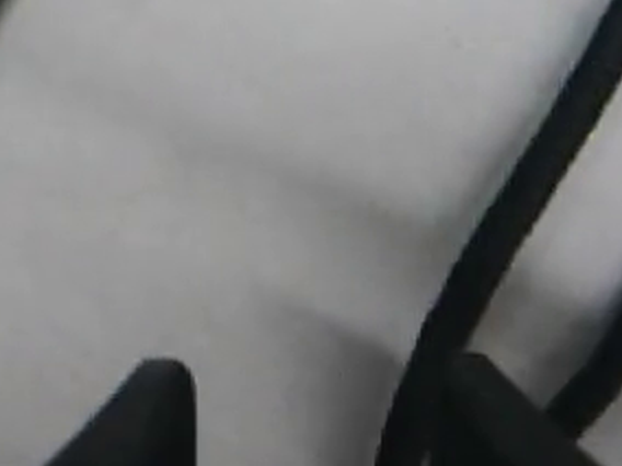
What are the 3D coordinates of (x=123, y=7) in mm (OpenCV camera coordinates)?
(-30, -36, 172)

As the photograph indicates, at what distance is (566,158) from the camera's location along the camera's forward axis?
162 millimetres

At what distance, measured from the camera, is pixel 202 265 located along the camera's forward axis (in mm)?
177

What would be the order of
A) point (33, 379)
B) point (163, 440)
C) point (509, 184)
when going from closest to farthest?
point (163, 440), point (509, 184), point (33, 379)

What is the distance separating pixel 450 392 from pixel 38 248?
0.094 meters

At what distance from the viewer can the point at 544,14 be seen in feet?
0.537

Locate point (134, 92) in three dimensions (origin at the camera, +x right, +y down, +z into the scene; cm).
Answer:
(-2.9, -2.3, 17.4)

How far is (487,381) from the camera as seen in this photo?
110 mm

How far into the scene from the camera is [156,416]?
100 millimetres

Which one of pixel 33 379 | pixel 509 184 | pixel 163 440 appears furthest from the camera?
pixel 33 379

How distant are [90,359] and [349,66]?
6.5 centimetres

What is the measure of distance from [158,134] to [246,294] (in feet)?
0.098

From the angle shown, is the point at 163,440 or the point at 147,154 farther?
the point at 147,154

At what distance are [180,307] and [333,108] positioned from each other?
4.2cm

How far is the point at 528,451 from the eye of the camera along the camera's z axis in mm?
94

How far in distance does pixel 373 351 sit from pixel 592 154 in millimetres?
46

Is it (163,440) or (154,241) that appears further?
(154,241)

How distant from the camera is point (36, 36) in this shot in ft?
0.571

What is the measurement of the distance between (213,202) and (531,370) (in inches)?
2.26

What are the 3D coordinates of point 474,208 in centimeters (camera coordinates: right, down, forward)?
(2.5, -0.4, 17.0)

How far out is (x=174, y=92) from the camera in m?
0.173

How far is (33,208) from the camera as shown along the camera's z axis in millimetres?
179
